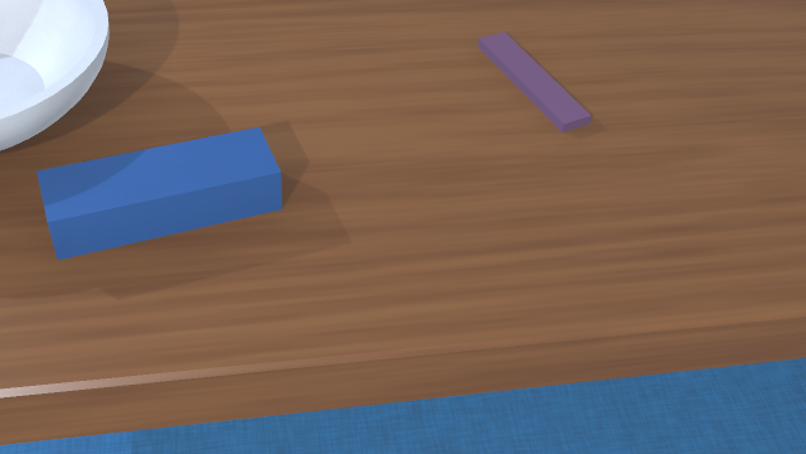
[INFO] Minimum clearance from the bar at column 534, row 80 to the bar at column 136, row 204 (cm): 12.7 centimeters
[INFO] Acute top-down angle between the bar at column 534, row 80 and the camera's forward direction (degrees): 31°
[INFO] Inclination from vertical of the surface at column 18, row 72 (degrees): 90°
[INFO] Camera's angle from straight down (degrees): 46°
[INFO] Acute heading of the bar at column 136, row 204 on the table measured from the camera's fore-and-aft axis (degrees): 65°
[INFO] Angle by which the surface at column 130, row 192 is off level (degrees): 0°
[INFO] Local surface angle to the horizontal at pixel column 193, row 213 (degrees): 90°
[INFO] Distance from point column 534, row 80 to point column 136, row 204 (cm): 19.2 centimeters
